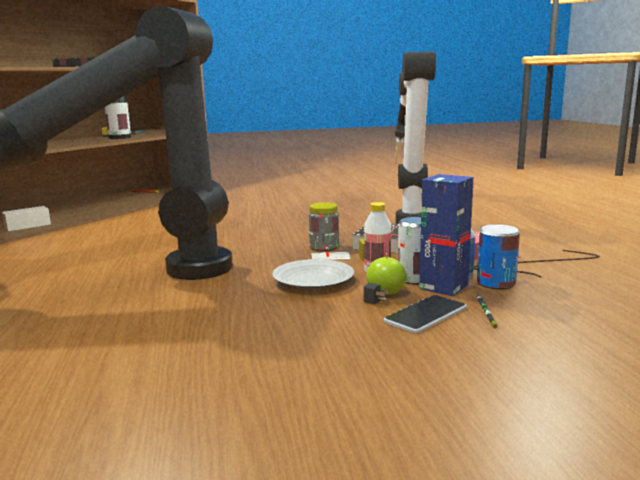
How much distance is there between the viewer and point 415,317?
0.943 meters

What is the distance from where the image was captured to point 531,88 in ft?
16.148

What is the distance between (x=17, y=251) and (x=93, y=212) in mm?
390

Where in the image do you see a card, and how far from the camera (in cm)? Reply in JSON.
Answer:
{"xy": [331, 256], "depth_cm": 130.2}

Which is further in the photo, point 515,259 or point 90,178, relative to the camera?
point 90,178

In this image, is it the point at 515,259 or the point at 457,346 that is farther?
the point at 515,259

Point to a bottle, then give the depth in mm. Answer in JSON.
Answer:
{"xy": [376, 235], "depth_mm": 1157}

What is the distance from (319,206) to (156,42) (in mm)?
501

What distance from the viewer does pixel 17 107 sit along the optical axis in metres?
1.007

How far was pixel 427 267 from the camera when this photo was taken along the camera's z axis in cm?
106.9

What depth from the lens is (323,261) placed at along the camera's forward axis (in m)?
1.210

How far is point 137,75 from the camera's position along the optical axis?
1.064m

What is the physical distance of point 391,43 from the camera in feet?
15.091

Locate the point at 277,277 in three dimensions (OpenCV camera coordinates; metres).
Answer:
(-0.084, 0.074, 1.120)

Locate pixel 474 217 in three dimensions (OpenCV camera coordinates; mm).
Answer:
(444, -65, 1633)

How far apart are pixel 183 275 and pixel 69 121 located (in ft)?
1.193

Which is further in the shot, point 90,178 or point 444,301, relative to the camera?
point 90,178

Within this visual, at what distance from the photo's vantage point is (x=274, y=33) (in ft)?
14.482

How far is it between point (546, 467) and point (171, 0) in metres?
1.753
